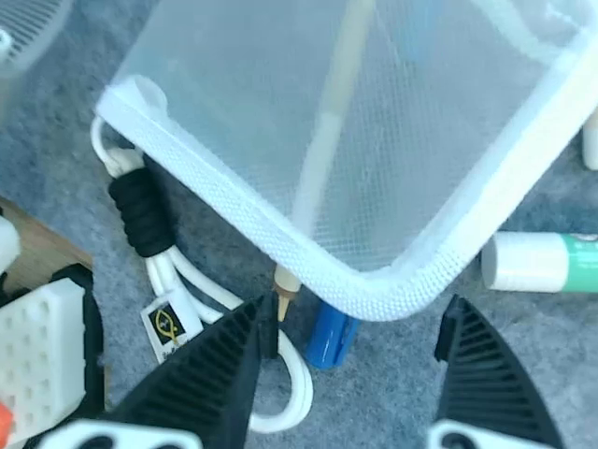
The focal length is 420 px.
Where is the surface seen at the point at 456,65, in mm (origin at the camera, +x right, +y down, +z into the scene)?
(52, -56, 149)

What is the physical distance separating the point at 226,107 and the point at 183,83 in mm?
19

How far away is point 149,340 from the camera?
176 mm

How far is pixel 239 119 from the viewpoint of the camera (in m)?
0.163

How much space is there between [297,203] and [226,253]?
3.5cm

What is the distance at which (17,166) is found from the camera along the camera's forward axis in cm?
17.8

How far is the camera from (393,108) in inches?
6.07

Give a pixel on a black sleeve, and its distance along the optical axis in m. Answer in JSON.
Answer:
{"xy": [141, 211], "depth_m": 0.160}

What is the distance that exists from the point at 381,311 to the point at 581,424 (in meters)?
0.099

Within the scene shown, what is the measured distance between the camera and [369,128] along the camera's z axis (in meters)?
0.156

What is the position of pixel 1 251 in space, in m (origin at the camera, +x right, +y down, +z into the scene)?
(-0.107, 0.009, 0.146)

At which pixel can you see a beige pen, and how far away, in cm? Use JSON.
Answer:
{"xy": [327, 160], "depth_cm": 15.9}

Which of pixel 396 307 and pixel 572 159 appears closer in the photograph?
pixel 396 307

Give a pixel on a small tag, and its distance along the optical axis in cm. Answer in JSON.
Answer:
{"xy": [167, 327], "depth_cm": 16.2}

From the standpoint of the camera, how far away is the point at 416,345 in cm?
16.1

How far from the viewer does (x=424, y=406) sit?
163 millimetres

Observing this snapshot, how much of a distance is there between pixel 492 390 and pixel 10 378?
172mm

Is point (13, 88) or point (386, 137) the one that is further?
point (386, 137)

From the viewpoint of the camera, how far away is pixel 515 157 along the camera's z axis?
0.375ft

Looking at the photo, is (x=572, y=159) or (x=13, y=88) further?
(x=572, y=159)
